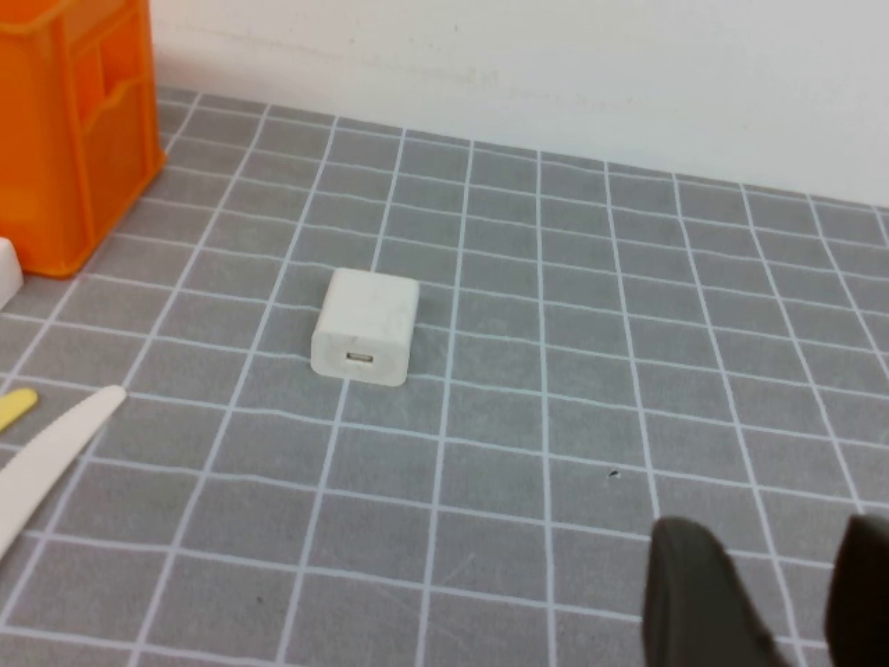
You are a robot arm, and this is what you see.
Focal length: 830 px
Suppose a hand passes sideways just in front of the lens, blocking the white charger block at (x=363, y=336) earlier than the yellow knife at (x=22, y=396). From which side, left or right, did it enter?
right
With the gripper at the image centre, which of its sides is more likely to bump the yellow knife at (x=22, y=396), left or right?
left
